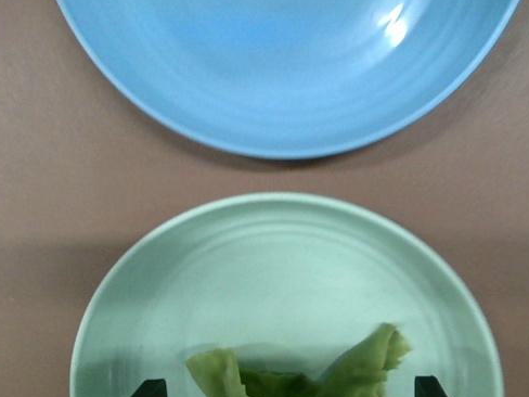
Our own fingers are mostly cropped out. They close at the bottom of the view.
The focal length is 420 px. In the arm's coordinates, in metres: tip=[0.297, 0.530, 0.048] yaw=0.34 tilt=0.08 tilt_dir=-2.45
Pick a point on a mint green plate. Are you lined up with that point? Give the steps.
Mint green plate: pixel (285, 278)
Spot straight below the gripper: (302, 342)
Error right in the image ~ -0.007 m
Error up in the image ~ 0.031 m
Image right, in the arm's axes = (cos(yaw), sin(yaw)) = (cos(0.34), sin(0.34)) = (0.943, 0.333)
Image up, in the arm's axes = (-sin(yaw), cos(yaw)) = (-0.333, 0.943)
Move = error right * image right + error up * image up = -0.007 * (0.943, 0.333) + 0.031 * (-0.333, 0.943) = (-0.017, 0.027) m
New position = tip + move = (0.297, 0.530) + (-0.017, 0.027) = (0.280, 0.557) m
Length of the move = sqrt((-0.017)**2 + 0.027**2) = 0.032 m
Lined up (within 0.02 m)? 0.032 >= 0.02, so no
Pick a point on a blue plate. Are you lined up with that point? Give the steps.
Blue plate: pixel (270, 63)
Spot straight below the gripper: (302, 342)
Error right in the image ~ -0.012 m
Error up in the image ~ 0.128 m
Image right, in the arm's axes = (cos(yaw), sin(yaw)) = (cos(0.34), sin(0.34)) = (0.943, 0.333)
Image up, in the arm's axes = (-sin(yaw), cos(yaw)) = (-0.333, 0.943)
Move = error right * image right + error up * image up = -0.012 * (0.943, 0.333) + 0.128 * (-0.333, 0.943) = (-0.054, 0.117) m
New position = tip + move = (0.297, 0.530) + (-0.054, 0.117) = (0.243, 0.647) m
Length of the move = sqrt((-0.054)**2 + 0.117**2) = 0.129 m
Lined up (within 0.02 m)? 0.129 >= 0.02, so no
